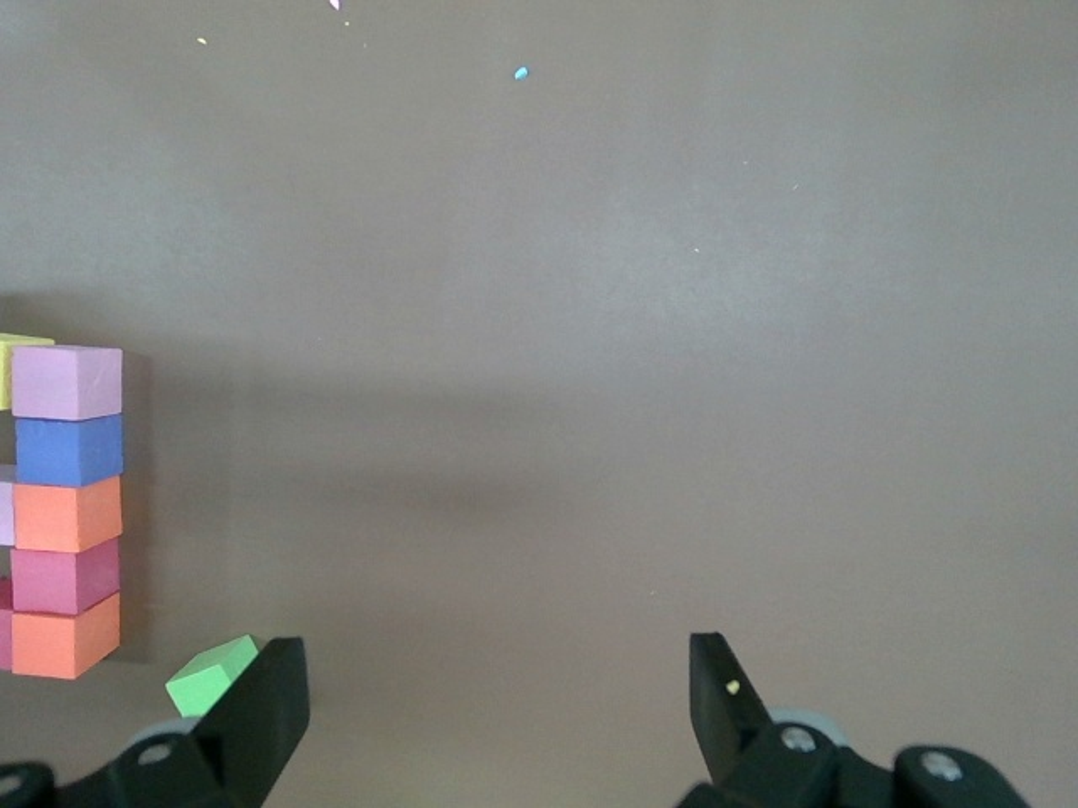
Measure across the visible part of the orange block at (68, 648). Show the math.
Real span ≈ 5.9 cm
Edge pixels: (62, 616), (74, 677)
Apparent span = √((74 - 62)² + (677 - 616)²) = 62 px
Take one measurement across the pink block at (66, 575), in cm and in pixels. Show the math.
Real span ≈ 5.7 cm
Edge pixels: (64, 552), (70, 613)
Apparent span = √((70 - 64)² + (613 - 552)²) = 61 px
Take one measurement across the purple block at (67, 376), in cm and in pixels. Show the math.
Real span ≈ 6.6 cm
Edge pixels: (67, 345), (67, 419)
Apparent span = 419 - 345 = 74 px
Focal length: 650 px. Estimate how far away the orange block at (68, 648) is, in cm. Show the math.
Depth = focal length × real span / apparent span = 650 × 5.9 / 62 = 61.9 cm
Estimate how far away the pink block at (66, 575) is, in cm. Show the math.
Depth = focal length × real span / apparent span = 650 × 5.7 / 61 = 60.7 cm
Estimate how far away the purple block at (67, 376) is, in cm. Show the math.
Depth = focal length × real span / apparent span = 650 × 6.6 / 74 = 58.0 cm
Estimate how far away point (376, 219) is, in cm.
59.7
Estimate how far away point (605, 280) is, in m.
0.596
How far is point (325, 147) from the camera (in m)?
0.590
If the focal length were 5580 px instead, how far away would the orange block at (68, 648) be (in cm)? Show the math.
Depth = focal length × real span / apparent span = 5580 × 5.9 / 62 = 531.0 cm
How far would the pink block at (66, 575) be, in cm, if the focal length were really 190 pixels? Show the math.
Depth = focal length × real span / apparent span = 190 × 5.7 / 61 = 17.8 cm
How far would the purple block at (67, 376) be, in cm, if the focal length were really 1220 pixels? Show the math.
Depth = focal length × real span / apparent span = 1220 × 6.6 / 74 = 108.8 cm
